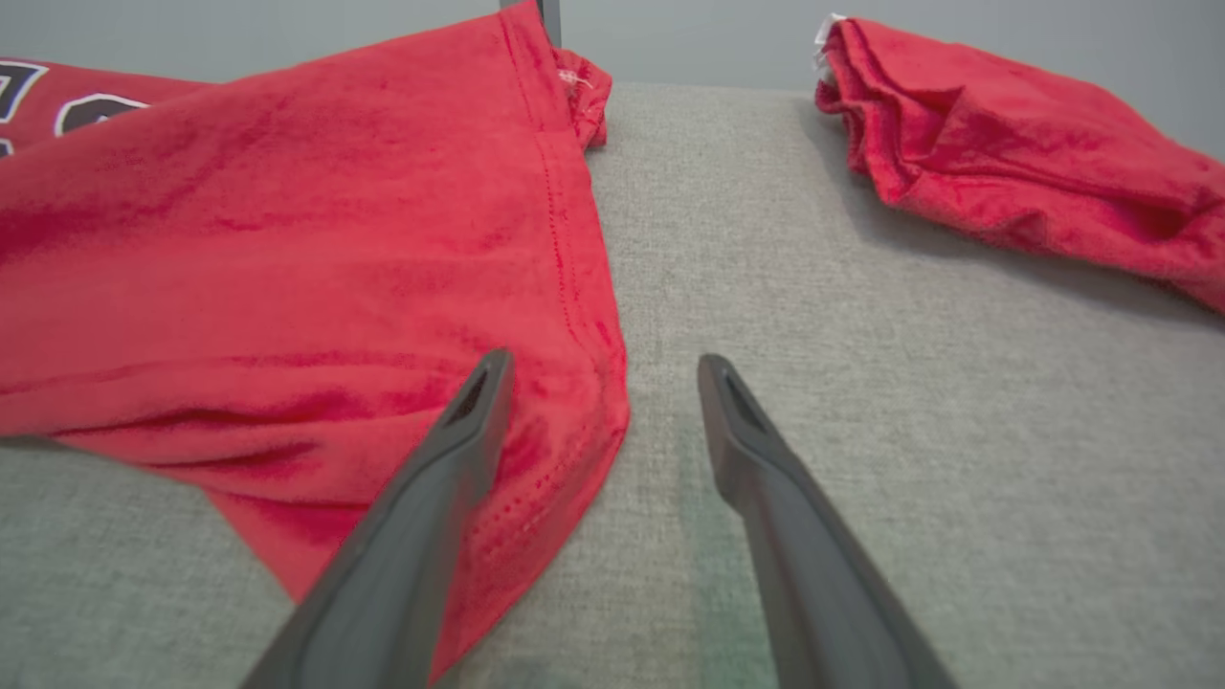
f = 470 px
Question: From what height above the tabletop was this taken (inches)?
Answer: Approx. 4.1 inches.

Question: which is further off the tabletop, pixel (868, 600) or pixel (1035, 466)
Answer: Pixel (868, 600).

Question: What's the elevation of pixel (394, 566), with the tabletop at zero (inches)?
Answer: Approx. 1.5 inches.

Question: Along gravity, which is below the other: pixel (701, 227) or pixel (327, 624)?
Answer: Pixel (701, 227).

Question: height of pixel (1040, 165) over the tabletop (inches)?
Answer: Approx. 1.2 inches.

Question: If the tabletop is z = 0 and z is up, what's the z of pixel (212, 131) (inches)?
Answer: Approx. 1.3 inches.

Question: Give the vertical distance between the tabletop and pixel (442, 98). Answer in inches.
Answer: Approx. 1.1 inches.

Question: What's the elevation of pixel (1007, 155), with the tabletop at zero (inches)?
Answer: Approx. 1.3 inches.

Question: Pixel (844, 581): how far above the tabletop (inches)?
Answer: Approx. 1.5 inches.

